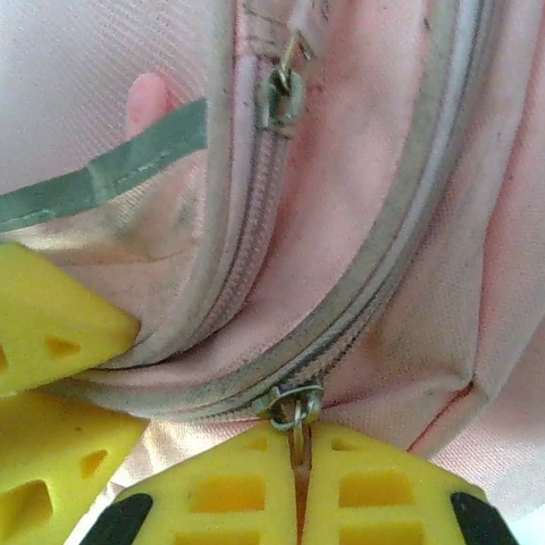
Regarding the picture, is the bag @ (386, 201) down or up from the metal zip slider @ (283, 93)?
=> down
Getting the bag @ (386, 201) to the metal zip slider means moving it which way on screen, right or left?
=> left
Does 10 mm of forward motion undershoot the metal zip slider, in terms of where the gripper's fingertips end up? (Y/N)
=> Y.
